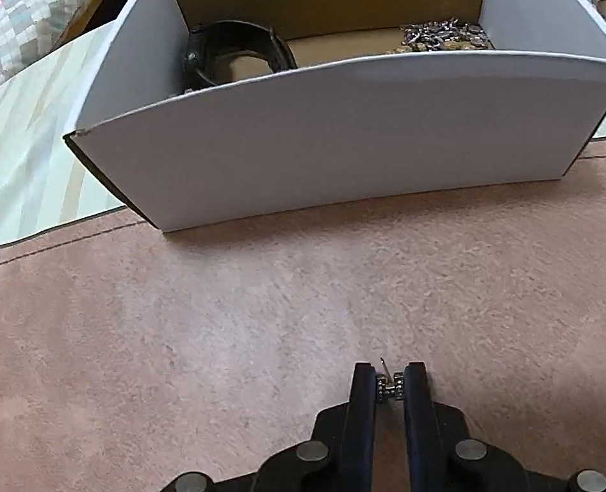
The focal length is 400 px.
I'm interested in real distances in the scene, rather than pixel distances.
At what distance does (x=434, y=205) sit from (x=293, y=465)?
0.371ft

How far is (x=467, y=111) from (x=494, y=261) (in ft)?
0.195

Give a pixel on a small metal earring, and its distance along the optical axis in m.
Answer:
[388, 387], 0.123 m

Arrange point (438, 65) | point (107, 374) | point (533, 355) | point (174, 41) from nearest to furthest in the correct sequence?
point (438, 65), point (533, 355), point (107, 374), point (174, 41)

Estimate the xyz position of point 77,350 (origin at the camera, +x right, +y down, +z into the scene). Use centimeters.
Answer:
(-10.5, 4.4, 15.3)

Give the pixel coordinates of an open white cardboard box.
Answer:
[345, 138]

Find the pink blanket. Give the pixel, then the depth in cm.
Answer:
[255, 323], 14.3 cm

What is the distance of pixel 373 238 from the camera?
148 millimetres

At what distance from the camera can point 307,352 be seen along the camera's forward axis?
135 mm

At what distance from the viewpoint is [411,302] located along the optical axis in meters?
0.135

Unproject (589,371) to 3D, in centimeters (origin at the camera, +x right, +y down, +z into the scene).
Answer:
(10.3, 4.6, 11.0)

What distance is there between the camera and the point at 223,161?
0.125 meters

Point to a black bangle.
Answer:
(236,47)

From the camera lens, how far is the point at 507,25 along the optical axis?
6.15 inches

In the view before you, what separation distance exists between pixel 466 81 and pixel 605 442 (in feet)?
0.442

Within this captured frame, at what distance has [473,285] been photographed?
133mm

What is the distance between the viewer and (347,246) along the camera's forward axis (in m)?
0.148

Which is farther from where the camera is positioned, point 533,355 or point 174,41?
point 174,41

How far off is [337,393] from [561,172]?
0.423ft

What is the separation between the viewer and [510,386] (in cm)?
11.6

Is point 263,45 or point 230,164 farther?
point 263,45
